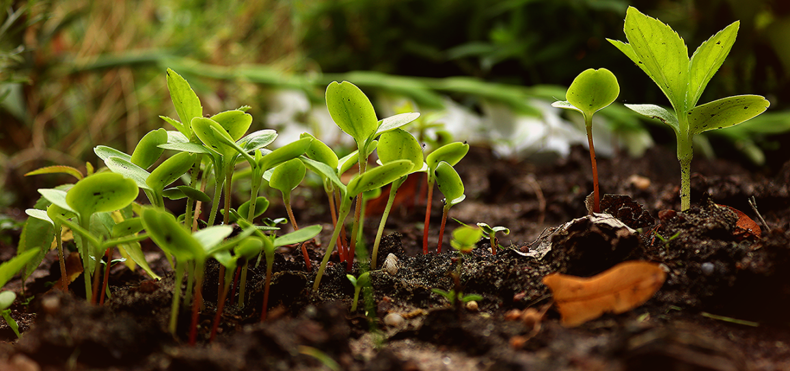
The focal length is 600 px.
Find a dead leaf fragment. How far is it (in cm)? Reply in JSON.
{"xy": [604, 291], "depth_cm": 18.2}
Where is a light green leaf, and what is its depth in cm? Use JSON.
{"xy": [659, 55], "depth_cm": 21.1}
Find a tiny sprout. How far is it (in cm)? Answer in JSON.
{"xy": [588, 104], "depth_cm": 21.8}
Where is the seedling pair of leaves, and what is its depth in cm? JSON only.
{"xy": [685, 85], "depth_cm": 21.5}
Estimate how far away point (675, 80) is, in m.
0.216
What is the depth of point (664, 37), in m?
0.208
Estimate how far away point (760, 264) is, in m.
0.200
